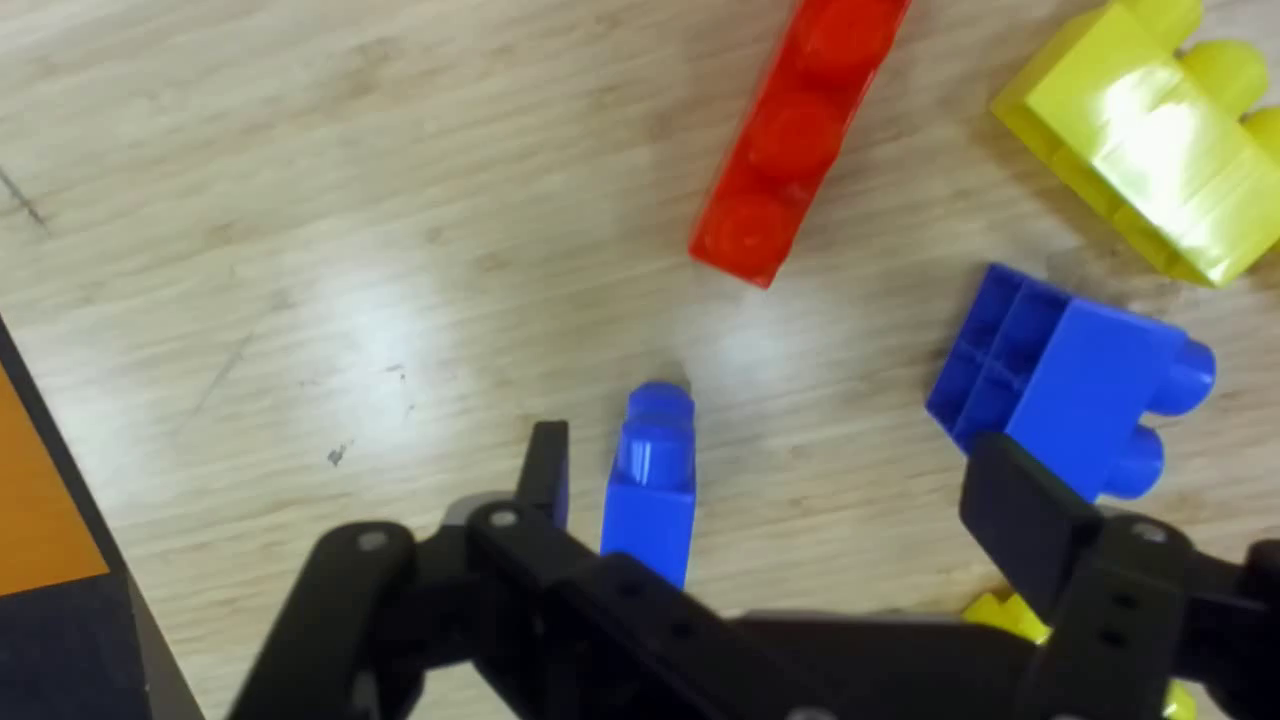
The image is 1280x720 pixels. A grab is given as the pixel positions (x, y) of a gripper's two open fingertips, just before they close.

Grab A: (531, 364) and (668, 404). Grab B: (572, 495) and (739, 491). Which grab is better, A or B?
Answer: B

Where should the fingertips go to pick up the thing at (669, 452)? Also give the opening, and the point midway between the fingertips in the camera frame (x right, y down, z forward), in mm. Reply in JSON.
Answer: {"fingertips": [[584, 454], [725, 476]], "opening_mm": 52, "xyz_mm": [5, 37, 268]}

